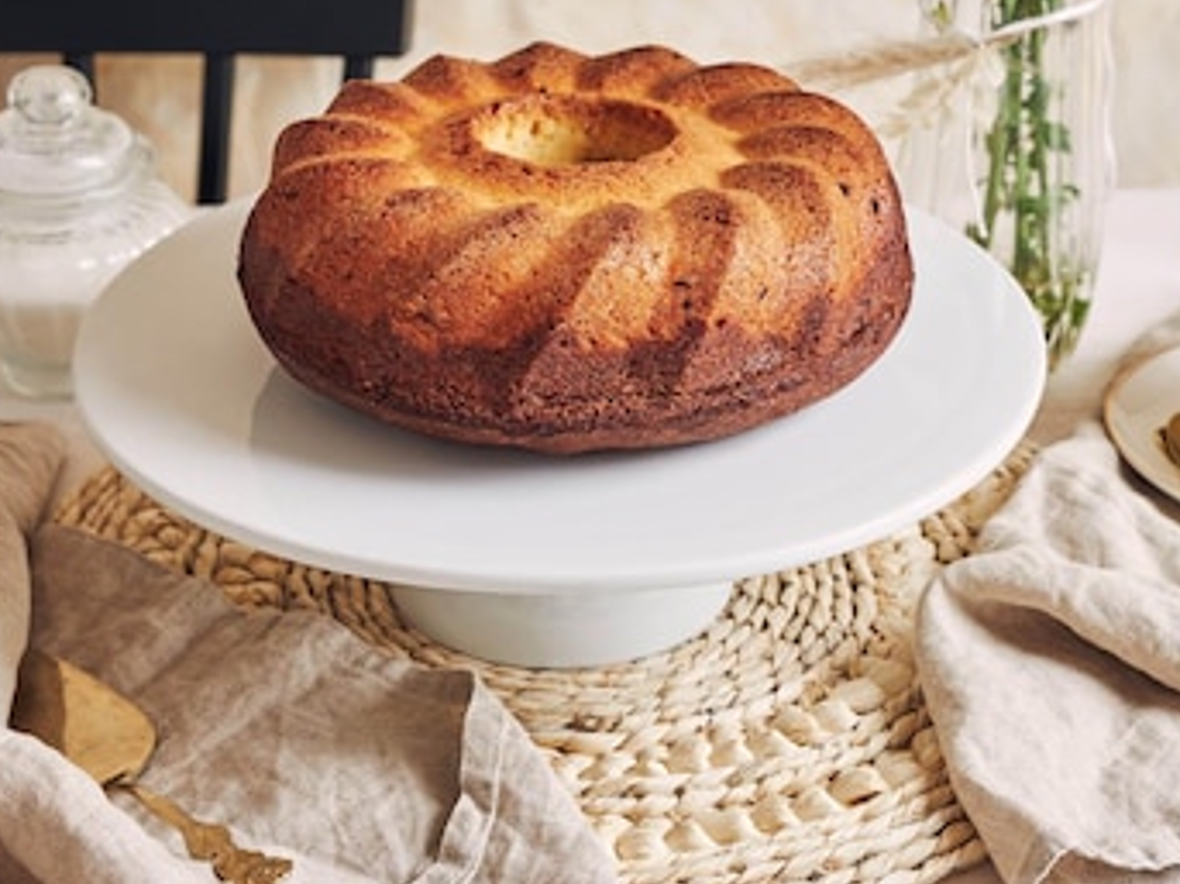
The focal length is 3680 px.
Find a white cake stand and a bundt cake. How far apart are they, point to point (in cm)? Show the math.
White cake stand: pixel (548, 507), depth ≈ 124.0 cm
Bundt cake: pixel (576, 252), depth ≈ 125.2 cm
Gap across the image ≈ 8.6 cm
Depth gap = 125.2 - 124.0 = 1.2 cm
Straight-line distance = √(gap across the image² + depth gap²) = √(8.6² + 1.2²) = 8.7 cm
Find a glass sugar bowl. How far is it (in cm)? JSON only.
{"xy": [43, 221], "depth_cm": 149.8}
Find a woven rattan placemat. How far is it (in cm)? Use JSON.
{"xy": [700, 720], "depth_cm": 128.4}
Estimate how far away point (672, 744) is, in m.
1.273
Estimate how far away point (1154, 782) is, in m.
1.234
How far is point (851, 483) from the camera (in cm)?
124.7
